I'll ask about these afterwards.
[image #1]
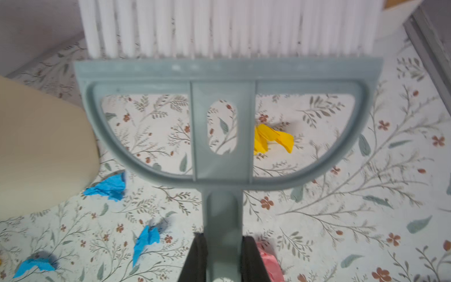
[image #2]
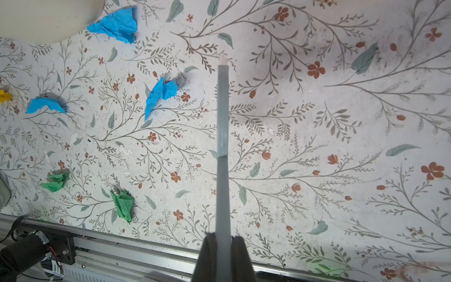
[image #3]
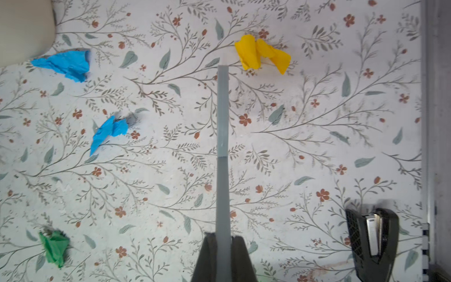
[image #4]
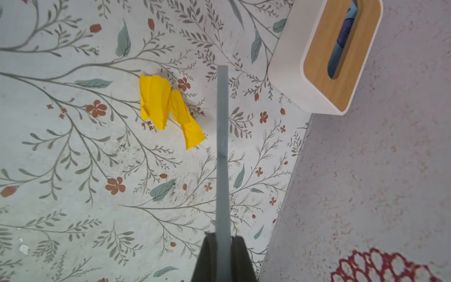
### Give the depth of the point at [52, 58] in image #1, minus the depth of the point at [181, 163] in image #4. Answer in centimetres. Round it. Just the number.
25

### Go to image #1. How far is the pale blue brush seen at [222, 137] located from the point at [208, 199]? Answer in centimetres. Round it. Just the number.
25

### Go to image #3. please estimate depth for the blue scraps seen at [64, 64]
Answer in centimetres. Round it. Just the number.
31

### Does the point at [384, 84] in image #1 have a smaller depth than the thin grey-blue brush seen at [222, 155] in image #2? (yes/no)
No

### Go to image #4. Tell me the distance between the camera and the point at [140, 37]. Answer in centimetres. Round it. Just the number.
19

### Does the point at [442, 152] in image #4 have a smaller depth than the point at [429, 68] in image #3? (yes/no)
Yes

